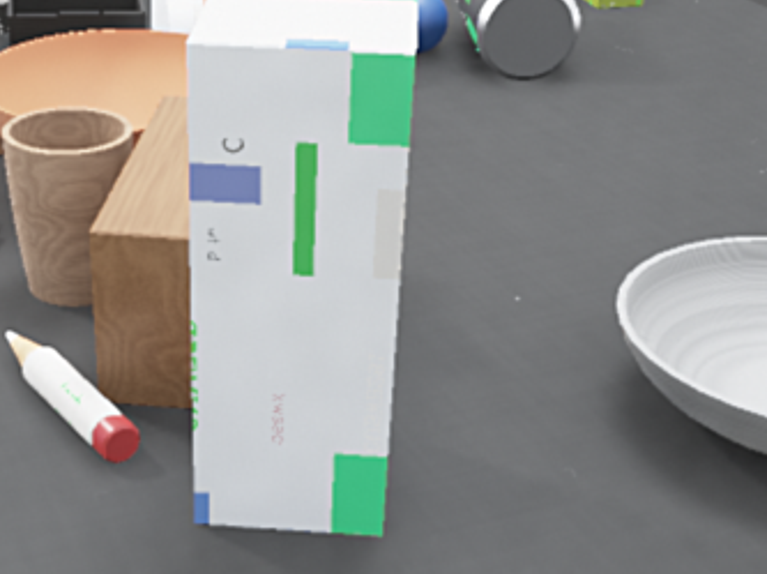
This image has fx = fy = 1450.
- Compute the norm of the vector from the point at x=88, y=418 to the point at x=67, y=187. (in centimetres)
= 12.4
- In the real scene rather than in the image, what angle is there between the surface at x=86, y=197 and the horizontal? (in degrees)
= 87
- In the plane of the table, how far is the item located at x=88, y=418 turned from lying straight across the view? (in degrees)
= 53
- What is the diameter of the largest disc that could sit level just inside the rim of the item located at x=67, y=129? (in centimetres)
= 5.2
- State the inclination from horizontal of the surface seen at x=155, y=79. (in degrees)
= 54
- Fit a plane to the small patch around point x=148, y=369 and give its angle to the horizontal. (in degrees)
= 90
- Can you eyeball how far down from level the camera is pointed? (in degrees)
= 27
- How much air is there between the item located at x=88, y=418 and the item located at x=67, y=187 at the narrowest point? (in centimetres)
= 4.4
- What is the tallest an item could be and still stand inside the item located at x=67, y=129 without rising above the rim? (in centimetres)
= 7.0
